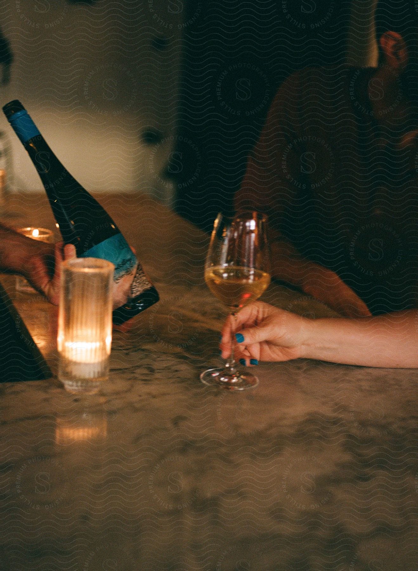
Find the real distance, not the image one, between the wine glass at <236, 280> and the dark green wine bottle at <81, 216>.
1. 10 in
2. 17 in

2

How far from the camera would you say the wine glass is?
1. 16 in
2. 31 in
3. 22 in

2

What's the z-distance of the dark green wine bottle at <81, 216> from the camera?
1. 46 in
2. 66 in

1

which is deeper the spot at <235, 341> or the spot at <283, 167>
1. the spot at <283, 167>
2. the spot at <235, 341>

1

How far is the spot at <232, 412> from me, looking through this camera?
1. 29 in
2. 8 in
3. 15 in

1

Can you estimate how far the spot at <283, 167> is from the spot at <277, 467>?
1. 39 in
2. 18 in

1

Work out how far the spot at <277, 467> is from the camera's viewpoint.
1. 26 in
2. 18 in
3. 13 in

1

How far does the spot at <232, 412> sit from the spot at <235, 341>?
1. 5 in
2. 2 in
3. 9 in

1

